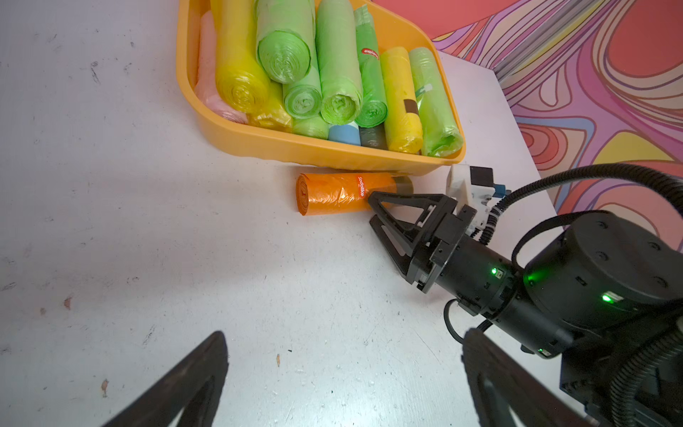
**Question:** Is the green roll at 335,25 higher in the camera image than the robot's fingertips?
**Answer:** Yes

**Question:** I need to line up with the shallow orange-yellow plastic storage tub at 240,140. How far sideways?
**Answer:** 9.2 centimetres to the left

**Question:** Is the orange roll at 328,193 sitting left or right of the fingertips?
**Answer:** Left

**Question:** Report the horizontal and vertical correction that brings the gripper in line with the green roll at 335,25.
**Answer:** 0.8 centimetres to the left, 13.9 centimetres up

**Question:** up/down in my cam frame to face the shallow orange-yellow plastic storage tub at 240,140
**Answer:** Up

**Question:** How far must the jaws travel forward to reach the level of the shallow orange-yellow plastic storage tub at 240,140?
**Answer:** Approx. 15.7 centimetres

